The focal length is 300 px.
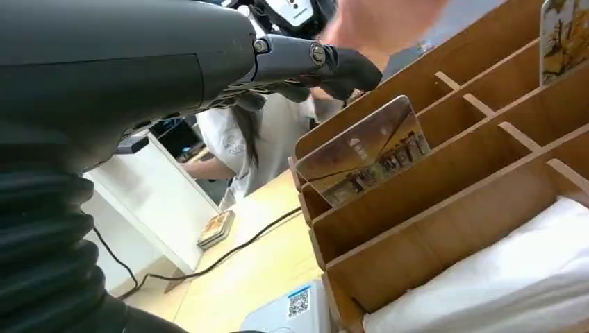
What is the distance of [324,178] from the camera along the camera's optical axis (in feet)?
0.45

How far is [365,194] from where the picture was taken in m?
0.14

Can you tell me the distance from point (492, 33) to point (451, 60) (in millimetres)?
24

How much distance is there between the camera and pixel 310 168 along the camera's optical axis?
0.13 meters

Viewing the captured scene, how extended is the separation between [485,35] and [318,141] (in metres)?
0.11

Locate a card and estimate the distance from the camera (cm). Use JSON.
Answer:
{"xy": [364, 148], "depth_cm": 12.8}

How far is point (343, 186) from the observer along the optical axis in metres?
0.14

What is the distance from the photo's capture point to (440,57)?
0.17 m

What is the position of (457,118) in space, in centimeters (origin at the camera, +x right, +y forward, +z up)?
(8.3, 15.2, 2.5)

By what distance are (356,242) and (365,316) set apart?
0.04 m

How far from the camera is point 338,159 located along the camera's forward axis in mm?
131

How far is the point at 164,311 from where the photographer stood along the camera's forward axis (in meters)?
0.44

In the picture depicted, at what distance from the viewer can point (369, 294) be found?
13.9 cm

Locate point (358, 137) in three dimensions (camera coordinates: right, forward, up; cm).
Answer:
(2.6, 12.4, 1.3)

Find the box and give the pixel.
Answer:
[444,174]

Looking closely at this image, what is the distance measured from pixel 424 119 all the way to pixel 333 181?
0.06 metres
